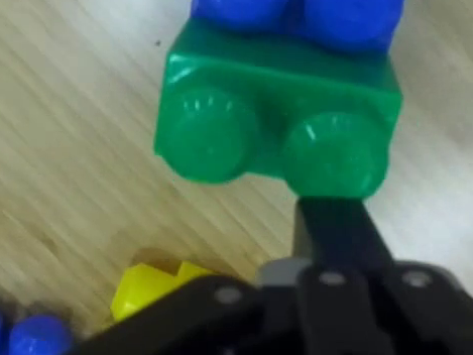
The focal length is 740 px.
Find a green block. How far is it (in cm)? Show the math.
Position in the image: (275, 108)
Edges: (161, 94), (390, 137)
Span in pixels = sqrt((390 - 161)**2 + (137 - 94)**2) = 233 px
Physical span ~ 6.0 cm
Distance = focal length * physical span / span in pixels = 740 * 6.0 / 233 = 19.1 cm
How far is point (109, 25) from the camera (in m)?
0.272
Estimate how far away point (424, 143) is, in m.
0.274
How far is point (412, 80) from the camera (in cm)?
26.4
